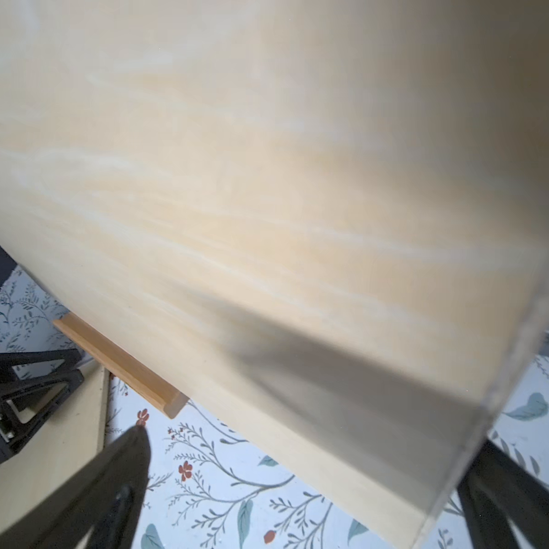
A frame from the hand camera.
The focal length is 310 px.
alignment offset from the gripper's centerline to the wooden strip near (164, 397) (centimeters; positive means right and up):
[-12.9, -13.4]
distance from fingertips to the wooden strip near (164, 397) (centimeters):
23.2
